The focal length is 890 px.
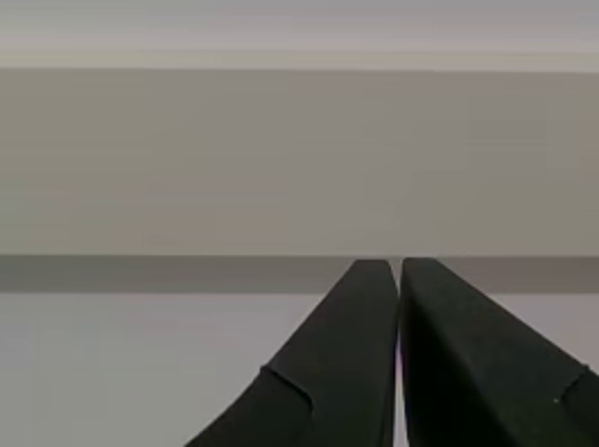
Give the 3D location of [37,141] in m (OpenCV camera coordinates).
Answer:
(-0.160, -0.051, 0.539)

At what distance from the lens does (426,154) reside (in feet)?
1.782

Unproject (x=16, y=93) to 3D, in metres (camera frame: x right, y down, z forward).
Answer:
(-0.170, -0.078, 0.527)

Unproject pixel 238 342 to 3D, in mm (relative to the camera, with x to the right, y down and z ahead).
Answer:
(-42, 80, 614)

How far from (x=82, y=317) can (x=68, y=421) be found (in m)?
0.084

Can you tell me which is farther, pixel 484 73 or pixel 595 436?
pixel 484 73

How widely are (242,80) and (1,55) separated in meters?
0.147

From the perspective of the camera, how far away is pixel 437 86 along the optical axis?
525mm

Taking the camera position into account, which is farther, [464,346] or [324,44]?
[324,44]

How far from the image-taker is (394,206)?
1.830 feet

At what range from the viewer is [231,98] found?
52.8 cm

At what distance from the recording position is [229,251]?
1.868ft

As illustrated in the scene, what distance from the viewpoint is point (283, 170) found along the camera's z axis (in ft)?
1.796

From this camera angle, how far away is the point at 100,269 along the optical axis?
0.590 meters

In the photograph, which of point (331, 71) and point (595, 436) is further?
point (331, 71)

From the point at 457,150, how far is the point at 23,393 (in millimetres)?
343

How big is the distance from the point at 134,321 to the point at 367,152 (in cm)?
19.9

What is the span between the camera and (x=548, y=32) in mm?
526

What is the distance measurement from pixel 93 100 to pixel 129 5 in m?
0.061

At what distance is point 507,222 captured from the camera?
0.563m

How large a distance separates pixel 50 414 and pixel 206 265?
16.1 cm
